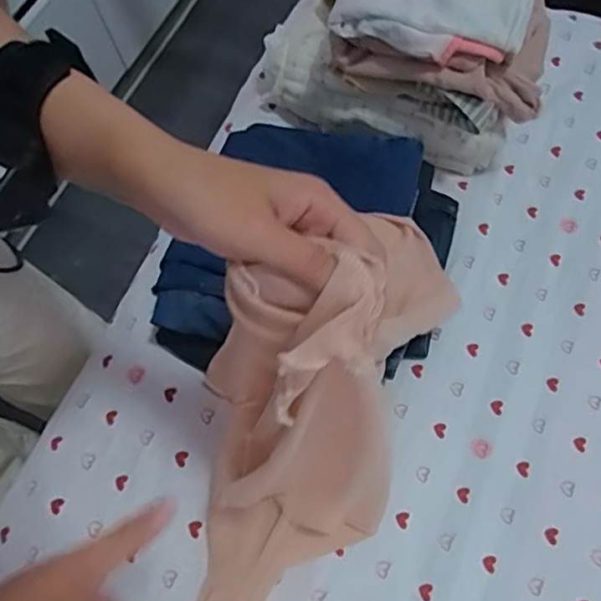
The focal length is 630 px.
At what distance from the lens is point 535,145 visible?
2.618 feet

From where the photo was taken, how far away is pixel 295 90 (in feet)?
2.535

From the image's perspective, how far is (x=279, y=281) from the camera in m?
0.303

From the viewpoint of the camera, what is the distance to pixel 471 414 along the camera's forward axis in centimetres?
65.3

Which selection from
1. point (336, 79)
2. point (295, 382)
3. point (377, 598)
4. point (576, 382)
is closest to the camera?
point (295, 382)

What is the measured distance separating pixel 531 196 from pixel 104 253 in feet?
3.069

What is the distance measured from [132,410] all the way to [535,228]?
19.94 inches

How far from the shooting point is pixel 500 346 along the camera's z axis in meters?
0.684

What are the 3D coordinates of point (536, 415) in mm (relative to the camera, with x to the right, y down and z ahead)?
(250, 122, 644)

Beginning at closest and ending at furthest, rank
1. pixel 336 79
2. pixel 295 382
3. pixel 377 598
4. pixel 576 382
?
pixel 295 382, pixel 377 598, pixel 576 382, pixel 336 79

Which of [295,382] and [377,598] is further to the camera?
[377,598]

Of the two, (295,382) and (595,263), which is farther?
(595,263)

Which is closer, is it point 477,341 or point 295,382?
point 295,382

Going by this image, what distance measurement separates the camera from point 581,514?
596 mm

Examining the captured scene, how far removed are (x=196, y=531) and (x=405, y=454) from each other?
220mm

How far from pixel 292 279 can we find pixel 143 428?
0.435 m

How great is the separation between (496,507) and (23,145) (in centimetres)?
51.7

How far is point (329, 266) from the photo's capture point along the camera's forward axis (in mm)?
293

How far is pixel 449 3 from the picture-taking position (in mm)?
627

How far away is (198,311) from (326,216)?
35.4 cm

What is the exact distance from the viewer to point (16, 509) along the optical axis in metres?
0.675

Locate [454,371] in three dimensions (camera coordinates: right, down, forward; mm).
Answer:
(169, 77, 675)

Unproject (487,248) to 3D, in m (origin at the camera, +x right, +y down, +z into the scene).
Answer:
(0.224, -0.062, 0.738)
